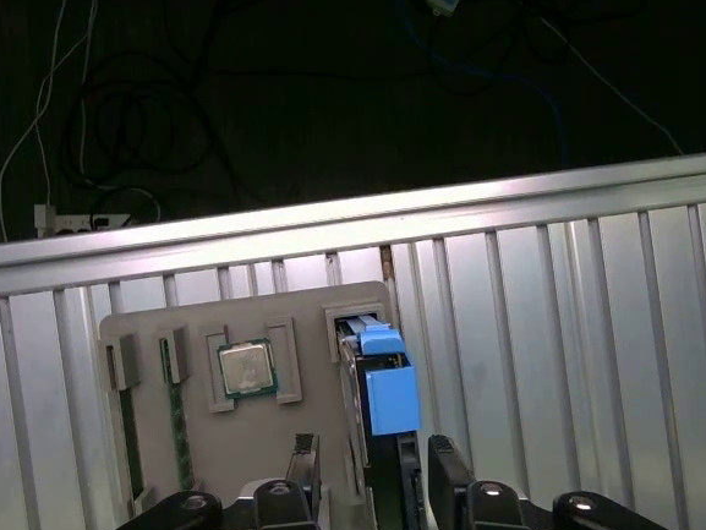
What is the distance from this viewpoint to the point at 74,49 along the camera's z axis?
3.817 feet

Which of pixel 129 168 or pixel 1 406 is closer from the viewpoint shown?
pixel 1 406

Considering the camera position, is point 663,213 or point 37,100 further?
point 37,100

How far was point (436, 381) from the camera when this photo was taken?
359 mm

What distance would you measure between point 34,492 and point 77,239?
0.611ft

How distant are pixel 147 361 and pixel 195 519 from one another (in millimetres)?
266

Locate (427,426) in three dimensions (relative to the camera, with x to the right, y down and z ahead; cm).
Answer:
(5.5, 12.0, 35.9)

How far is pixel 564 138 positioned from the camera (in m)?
1.213

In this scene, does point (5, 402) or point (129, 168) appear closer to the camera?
point (5, 402)

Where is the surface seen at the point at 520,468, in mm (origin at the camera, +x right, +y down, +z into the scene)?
(126, 152, 361)

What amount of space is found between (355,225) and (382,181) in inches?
33.52

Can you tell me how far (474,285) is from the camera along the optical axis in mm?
361

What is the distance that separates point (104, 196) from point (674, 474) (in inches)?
47.55

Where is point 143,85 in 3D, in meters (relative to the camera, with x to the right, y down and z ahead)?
(-0.509, -0.438, 1.165)

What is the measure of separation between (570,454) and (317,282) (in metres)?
0.231

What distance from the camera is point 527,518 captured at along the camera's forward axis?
96mm

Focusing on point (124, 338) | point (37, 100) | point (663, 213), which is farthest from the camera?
point (37, 100)

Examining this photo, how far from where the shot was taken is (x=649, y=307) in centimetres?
36.8

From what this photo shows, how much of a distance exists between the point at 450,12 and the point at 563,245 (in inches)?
40.60

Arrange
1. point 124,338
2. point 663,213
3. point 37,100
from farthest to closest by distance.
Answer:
1. point 37,100
2. point 663,213
3. point 124,338

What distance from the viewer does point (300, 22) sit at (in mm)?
1174

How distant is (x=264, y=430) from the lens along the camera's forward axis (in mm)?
342

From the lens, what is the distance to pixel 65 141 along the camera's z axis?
116.1 centimetres
